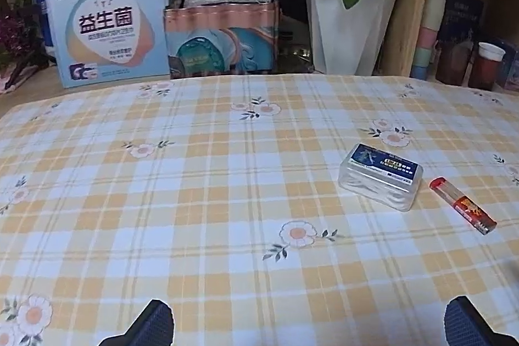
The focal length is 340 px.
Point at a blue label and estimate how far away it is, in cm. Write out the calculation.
Position in the image: (385, 161)
Endpoints: (354, 152), (415, 174)
Apparent size = √((415 − 354)² + (174 − 152)²) = 65 px
True size ≈ 6.6 cm
Distance = focal length × true size / apparent size = 340 × 6.6 / 65 = 34.5 cm
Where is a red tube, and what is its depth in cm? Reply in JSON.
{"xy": [463, 205], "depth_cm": 32.1}
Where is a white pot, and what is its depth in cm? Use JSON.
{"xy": [347, 25], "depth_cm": 53.7}
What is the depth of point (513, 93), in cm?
73.5
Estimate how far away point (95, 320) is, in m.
0.205
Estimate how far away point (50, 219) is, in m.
0.269
